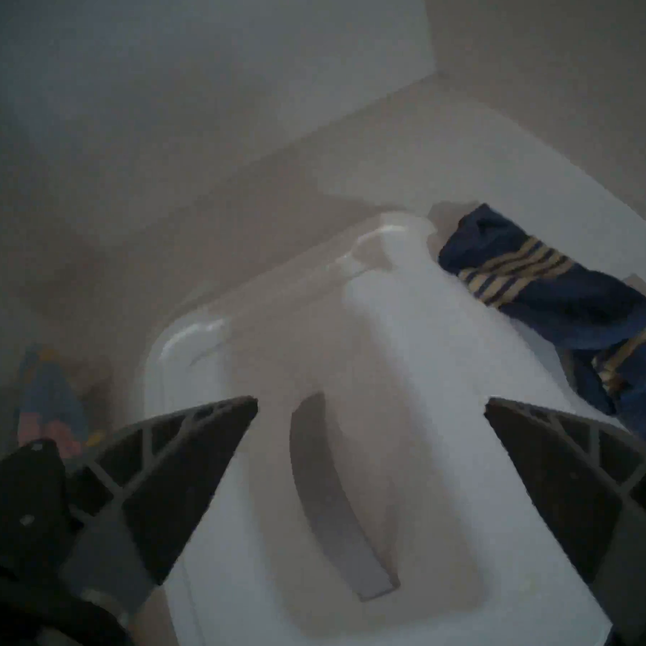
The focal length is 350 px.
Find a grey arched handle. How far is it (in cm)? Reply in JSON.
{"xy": [339, 500], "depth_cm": 17.7}
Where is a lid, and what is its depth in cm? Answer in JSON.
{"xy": [418, 351], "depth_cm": 24.8}
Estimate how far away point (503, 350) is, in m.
0.23
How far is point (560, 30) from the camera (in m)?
0.24
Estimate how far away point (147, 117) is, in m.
0.35
